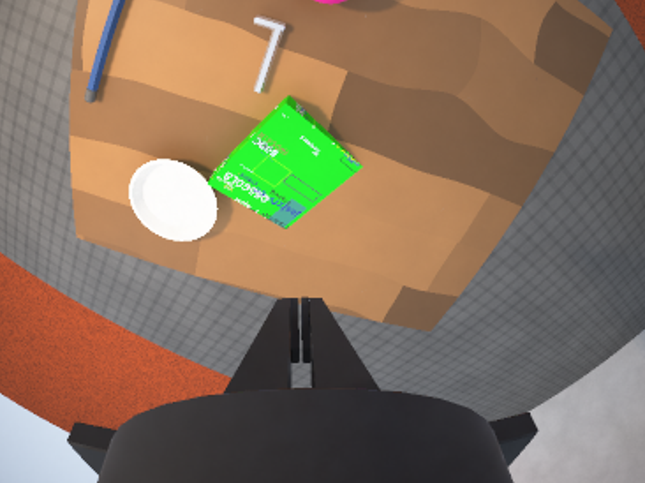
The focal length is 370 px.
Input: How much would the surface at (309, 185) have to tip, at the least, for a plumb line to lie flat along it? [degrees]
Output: 74 degrees
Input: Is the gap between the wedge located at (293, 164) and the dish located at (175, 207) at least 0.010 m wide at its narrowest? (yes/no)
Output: no
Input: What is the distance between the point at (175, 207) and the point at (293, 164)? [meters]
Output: 0.116 m
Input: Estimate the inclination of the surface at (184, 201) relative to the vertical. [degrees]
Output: 90 degrees
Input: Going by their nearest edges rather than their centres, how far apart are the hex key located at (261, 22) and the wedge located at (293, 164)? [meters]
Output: 0.015 m
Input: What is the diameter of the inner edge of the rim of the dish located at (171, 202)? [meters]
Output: 0.075 m
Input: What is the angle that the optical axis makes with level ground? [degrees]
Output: 52 degrees
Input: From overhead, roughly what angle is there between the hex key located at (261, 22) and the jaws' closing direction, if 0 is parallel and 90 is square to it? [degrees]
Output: 70 degrees
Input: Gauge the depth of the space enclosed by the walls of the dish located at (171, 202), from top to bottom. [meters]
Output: 0.009 m
